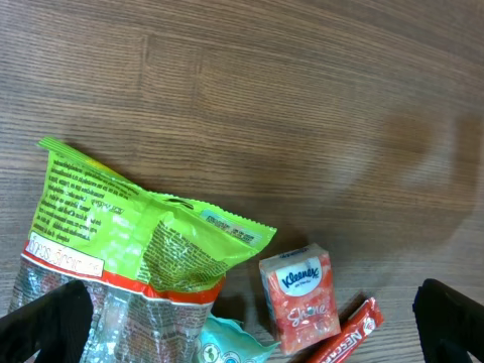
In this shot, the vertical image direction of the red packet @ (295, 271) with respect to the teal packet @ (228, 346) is up.
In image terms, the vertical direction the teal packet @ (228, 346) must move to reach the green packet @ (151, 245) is up.
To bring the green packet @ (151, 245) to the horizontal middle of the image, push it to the right.
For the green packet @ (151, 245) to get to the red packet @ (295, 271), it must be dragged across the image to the right.
